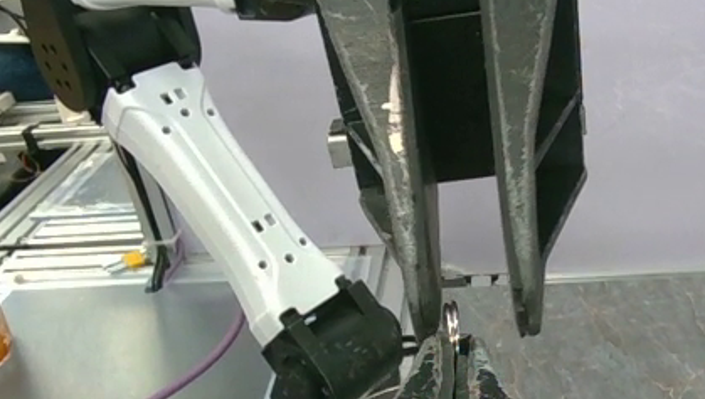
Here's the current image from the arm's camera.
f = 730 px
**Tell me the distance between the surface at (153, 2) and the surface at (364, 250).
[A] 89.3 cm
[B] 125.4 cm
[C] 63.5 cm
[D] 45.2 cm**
D

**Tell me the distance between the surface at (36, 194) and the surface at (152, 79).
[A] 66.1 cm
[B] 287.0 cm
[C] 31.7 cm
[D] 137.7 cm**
A

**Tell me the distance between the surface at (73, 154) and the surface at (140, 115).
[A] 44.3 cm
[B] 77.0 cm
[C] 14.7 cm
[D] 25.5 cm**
B

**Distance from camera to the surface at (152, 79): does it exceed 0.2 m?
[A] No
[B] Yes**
B

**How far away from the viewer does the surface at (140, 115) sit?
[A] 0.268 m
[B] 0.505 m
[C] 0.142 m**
B

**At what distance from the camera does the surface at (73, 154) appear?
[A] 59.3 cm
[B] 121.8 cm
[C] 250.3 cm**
B

